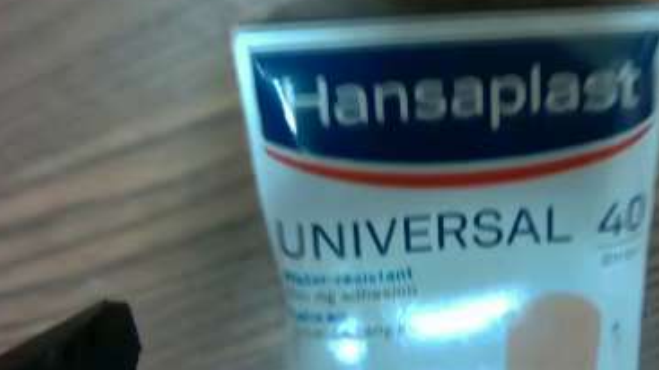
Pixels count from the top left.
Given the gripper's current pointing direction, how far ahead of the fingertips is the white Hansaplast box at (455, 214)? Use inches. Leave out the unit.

0.7

